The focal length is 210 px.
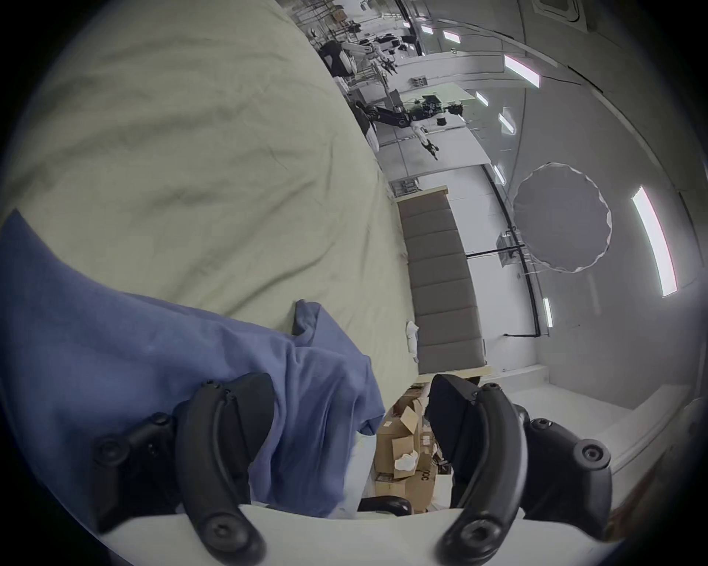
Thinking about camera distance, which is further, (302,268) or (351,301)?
(351,301)

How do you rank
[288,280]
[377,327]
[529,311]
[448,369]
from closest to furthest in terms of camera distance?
[288,280] < [377,327] < [448,369] < [529,311]

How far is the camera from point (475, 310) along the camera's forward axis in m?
0.984

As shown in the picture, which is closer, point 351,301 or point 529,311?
point 351,301

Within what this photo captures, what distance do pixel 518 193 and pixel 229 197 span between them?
1.837 meters

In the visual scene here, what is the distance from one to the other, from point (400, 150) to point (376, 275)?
10.642 ft

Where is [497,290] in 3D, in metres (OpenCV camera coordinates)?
(4.700, 0.195, 5.851)

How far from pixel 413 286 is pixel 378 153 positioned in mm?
2918

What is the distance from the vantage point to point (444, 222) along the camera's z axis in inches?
46.78

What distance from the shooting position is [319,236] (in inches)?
11.52

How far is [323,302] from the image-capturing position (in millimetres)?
273

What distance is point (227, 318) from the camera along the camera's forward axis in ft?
0.435

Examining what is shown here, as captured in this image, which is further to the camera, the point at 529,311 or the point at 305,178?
the point at 529,311

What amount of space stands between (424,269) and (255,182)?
3.598 ft

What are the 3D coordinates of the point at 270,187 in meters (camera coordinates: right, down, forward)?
(-0.093, -0.108, 0.205)

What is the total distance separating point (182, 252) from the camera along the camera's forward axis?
0.109 metres

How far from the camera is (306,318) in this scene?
0.214 metres

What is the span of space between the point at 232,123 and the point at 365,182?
21.70 inches

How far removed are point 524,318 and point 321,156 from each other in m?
7.502

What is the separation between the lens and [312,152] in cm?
31.3

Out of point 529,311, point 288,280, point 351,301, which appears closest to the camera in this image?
point 288,280

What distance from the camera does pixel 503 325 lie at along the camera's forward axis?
550.1 centimetres

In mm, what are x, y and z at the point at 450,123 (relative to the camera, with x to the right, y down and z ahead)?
(1637, -2733, 2622)
